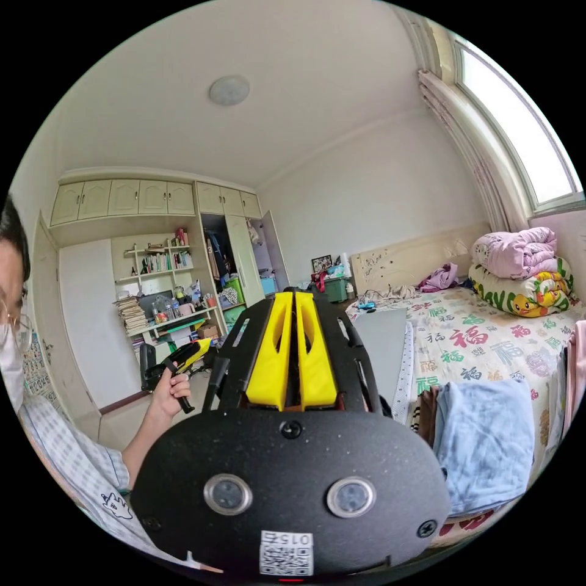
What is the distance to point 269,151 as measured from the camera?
2387 mm

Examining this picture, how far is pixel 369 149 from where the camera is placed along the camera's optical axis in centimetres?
211.8

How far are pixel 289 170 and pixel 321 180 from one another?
791 mm

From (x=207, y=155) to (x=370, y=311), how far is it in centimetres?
332.6

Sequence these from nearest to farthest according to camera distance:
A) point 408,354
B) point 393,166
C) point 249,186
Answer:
point 408,354 < point 393,166 < point 249,186

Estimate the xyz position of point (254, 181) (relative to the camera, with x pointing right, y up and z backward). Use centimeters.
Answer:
(-78.0, 247.6, -318.4)

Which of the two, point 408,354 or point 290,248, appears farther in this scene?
point 290,248

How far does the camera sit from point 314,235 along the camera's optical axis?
3.02m

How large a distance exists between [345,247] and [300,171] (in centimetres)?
179.4

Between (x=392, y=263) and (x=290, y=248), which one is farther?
(x=290, y=248)

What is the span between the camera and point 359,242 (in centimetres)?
261.0

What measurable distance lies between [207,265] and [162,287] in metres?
0.88

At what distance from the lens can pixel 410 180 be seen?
6.331 ft

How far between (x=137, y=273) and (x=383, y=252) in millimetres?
3868

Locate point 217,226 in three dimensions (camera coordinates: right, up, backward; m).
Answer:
(-1.429, 1.371, -3.027)

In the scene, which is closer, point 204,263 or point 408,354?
point 408,354

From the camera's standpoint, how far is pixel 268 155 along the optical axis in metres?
2.51

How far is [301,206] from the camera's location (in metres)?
3.04

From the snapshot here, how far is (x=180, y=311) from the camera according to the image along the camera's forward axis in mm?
2198

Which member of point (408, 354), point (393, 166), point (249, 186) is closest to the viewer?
point (408, 354)

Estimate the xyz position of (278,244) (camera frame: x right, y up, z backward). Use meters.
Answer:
(-0.243, 1.073, -3.406)

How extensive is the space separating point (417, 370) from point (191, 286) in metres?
3.22

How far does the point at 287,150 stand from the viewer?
8.102 feet
